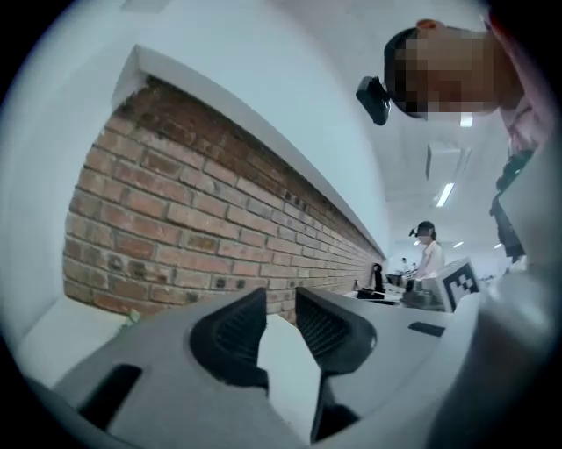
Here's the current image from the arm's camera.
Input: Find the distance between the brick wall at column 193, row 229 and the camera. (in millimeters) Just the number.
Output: 353
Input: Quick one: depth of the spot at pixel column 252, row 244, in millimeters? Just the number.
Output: 493
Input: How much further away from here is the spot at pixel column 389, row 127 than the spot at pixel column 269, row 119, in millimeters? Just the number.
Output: 1187
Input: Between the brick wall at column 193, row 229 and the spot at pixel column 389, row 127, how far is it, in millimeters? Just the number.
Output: 2880
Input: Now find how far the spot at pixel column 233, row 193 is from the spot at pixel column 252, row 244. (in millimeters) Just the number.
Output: 200
